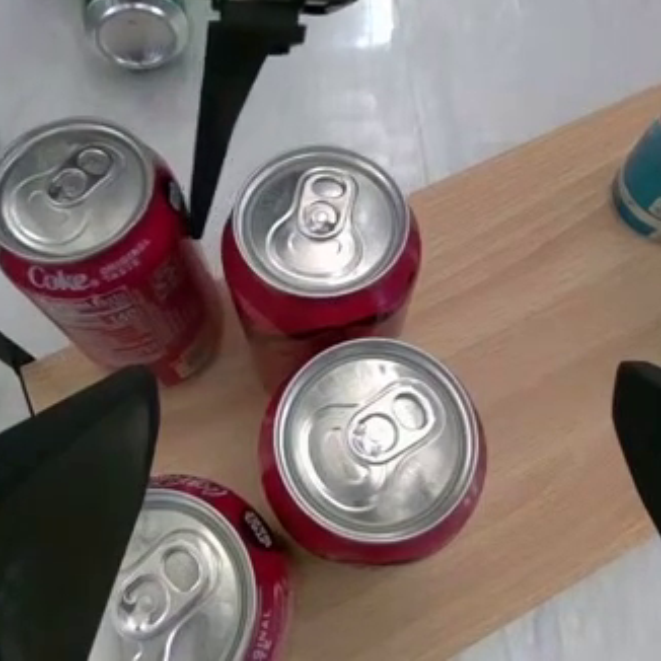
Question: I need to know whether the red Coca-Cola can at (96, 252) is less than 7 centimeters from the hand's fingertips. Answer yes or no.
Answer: no

